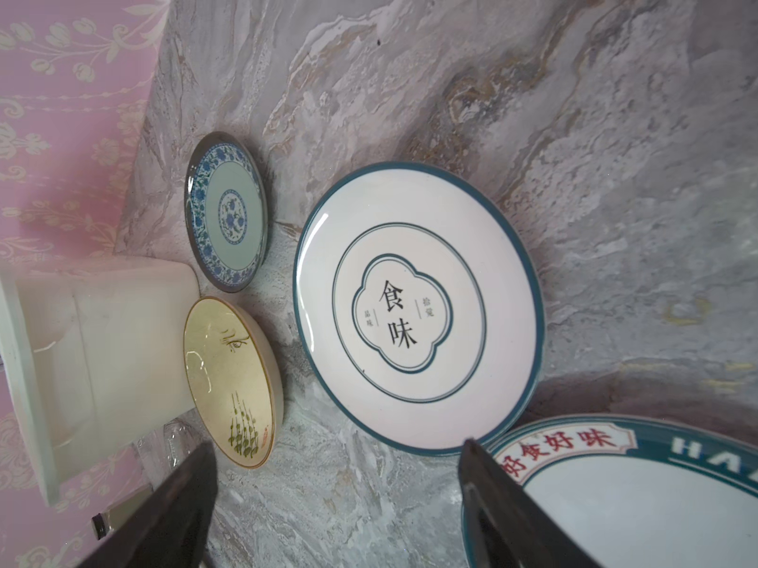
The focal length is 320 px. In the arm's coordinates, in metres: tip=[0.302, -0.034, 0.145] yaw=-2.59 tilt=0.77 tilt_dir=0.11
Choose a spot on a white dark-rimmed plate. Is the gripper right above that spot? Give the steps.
White dark-rimmed plate: pixel (659, 493)
Spot straight below the gripper: (475, 338)
Error right in the picture ~ 0.085 m
Error up in the picture ~ -0.050 m
Picture right, in the arm's axes = (cos(yaw), sin(yaw)) = (cos(-2.59), sin(-2.59)) = (-0.852, -0.524)
Picture up, in the arm's axes = (-sin(yaw), cos(yaw)) = (0.524, -0.852)
Move = error right * picture right + error up * picture up = 0.085 * (-0.852, -0.524) + (-0.050) * (0.524, -0.852) = (-0.099, -0.002) m
Goal = tip + move = (0.302, -0.034) + (-0.099, -0.002) = (0.203, -0.036) m
Distance to move = sqrt((-0.099)**2 + (-0.002)**2) = 0.099 m
Lined up (within 0.02 m)? 0.099 >= 0.02, so no
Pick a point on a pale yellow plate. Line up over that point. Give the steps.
Pale yellow plate: pixel (230, 359)
Spot straight below the gripper: (475, 338)
Error right in the picture ~ -0.275 m
Error up in the picture ~ -0.089 m
Picture right, in the arm's axes = (cos(yaw), sin(yaw)) = (cos(-2.59), sin(-2.59)) = (-0.852, -0.524)
Picture up, in the arm's axes = (-sin(yaw), cos(yaw)) = (0.524, -0.852)
Move = error right * picture right + error up * picture up = -0.275 * (-0.852, -0.524) + (-0.089) * (0.524, -0.852) = (0.188, 0.220) m
Goal = tip + move = (0.302, -0.034) + (0.188, 0.220) = (0.490, 0.186) m
Distance to move = sqrt(0.188**2 + 0.220**2) = 0.289 m
Lined up already (within 0.02 m)? 0.289 >= 0.02, so no
